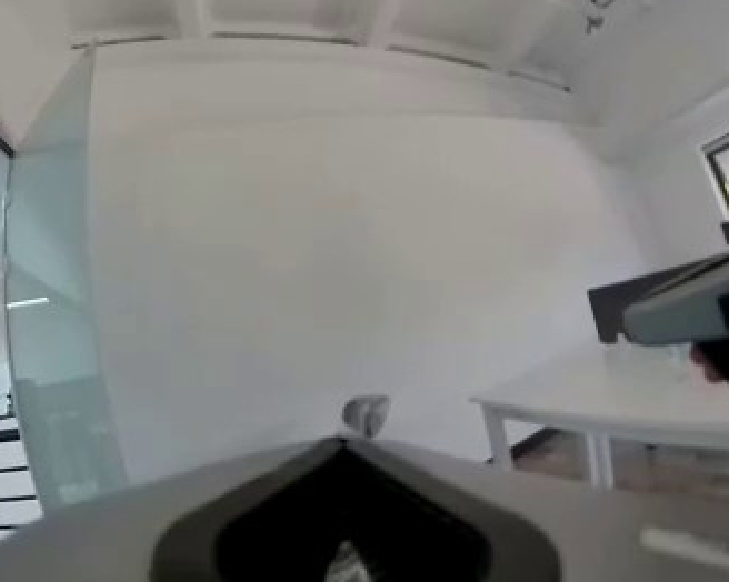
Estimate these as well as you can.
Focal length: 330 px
For the spot at <530, 372> versus the spot at <354, 234>, closer to the camera is the spot at <530, 372>.
Relative to the camera, the spot at <412, 34> sits at a depth of 2.46 meters.
The estimated depth of the spot at <236, 78> from the camera is 1.88 meters.
